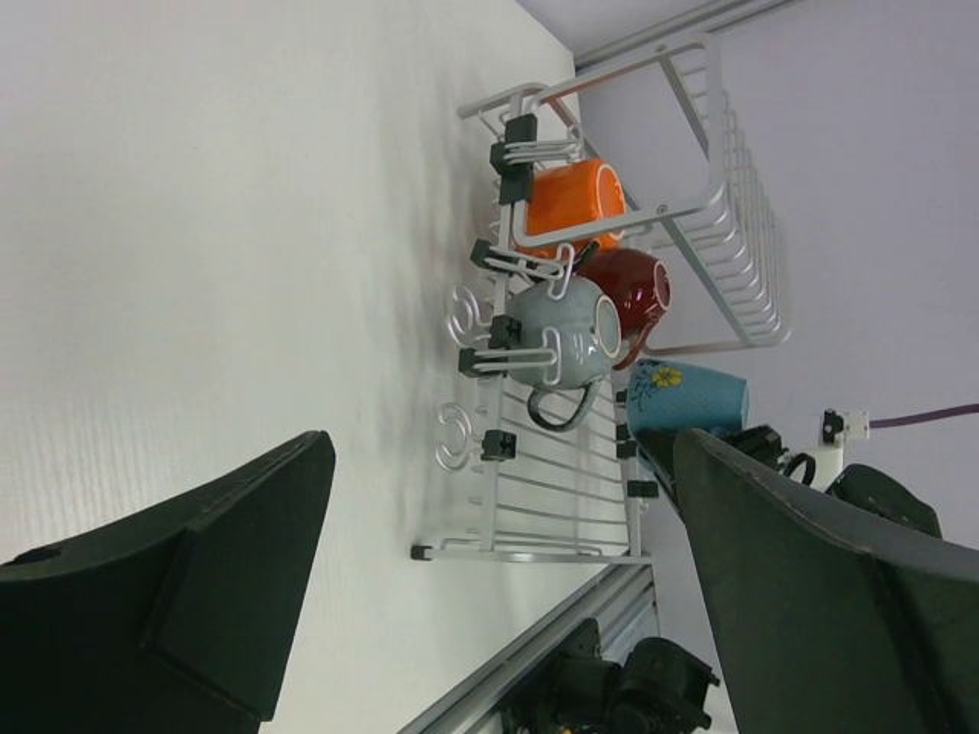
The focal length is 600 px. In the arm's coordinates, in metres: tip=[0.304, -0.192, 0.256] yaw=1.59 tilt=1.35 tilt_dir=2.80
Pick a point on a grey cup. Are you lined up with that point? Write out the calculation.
Grey cup: at (583, 317)
Spot straight below the gripper: (75, 488)
Gap right in the picture ≈ 0.286 m
Gap up in the picture ≈ 0.149 m
Picture right, in the arm's axes = (cos(yaw), sin(yaw)) = (cos(1.59), sin(1.59)) = (-0.019, 1.000)
Picture up, in the arm's axes = (-sin(yaw), cos(yaw)) = (-1.000, -0.019)
Move = gap right × picture right + gap up × picture up = 0.286 × (-0.019, 1.000) + 0.149 × (-1.000, -0.019) = (-0.154, 0.283) m
New position = tip + move = (0.304, -0.192) + (-0.154, 0.283) = (0.150, 0.091) m
Distance to move = √((-0.154)² + 0.283²) = 0.322 m
Lined up (within 0.02 m)? 0.322 ≥ 0.02, so no
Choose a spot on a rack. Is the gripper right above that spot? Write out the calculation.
Rack: at (722, 228)
Spot straight below the gripper: (75, 488)
Gap right in the picture ≈ 0.308 m
Gap up in the picture ≈ 0.204 m
Picture right, in the arm's axes = (cos(yaw), sin(yaw)) = (cos(1.59), sin(1.59)) = (-0.019, 1.000)
Picture up, in the arm's axes = (-sin(yaw), cos(yaw)) = (-1.000, -0.019)
Move = gap right × picture right + gap up × picture up = 0.308 × (-0.019, 1.000) + 0.204 × (-1.000, -0.019) = (-0.210, 0.304) m
New position = tip + move = (0.304, -0.192) + (-0.210, 0.304) = (0.094, 0.112) m
Distance to move = √((-0.210)² + 0.304²) = 0.369 m
Lined up (within 0.02 m)? 0.369 ≥ 0.02, so no
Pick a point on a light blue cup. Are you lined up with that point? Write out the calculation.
Light blue cup: at (675, 396)
Spot straight below the gripper: (75, 488)
Gap right in the picture ≈ 0.410 m
Gap up in the picture ≈ 0.103 m
Picture right, in the arm's axes = (cos(yaw), sin(yaw)) = (cos(1.59), sin(1.59)) = (-0.019, 1.000)
Picture up, in the arm's axes = (-sin(yaw), cos(yaw)) = (-1.000, -0.019)
Move = gap right × picture right + gap up × picture up = 0.410 × (-0.019, 1.000) + 0.103 × (-1.000, -0.019) = (-0.111, 0.408) m
New position = tip + move = (0.304, -0.192) + (-0.111, 0.408) = (0.193, 0.216) m
Distance to move = √((-0.111)² + 0.408²) = 0.423 m
Lined up (within 0.02 m)? 0.423 ≥ 0.02, so no
